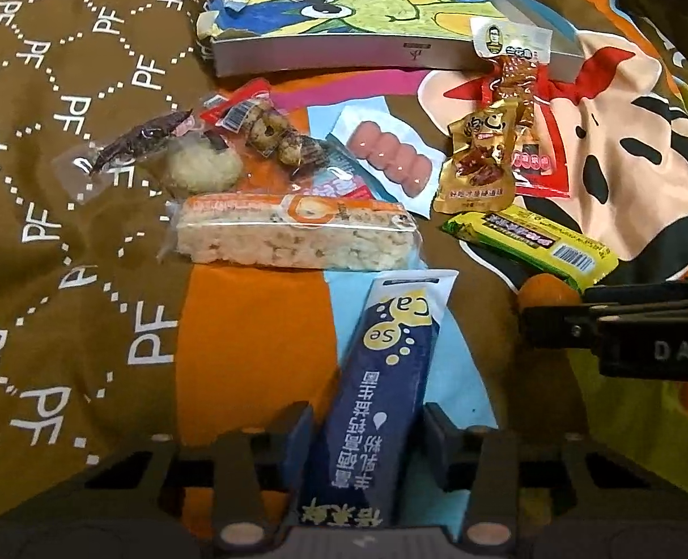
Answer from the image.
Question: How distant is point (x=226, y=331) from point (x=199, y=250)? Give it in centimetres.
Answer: 5.3 cm

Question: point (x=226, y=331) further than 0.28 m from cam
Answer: nope

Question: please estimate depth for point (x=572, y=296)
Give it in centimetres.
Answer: 19.4 cm

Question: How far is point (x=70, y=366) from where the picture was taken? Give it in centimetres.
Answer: 15.7 cm

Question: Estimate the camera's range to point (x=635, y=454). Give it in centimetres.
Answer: 15.5 cm

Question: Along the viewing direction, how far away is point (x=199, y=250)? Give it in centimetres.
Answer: 20.6 cm

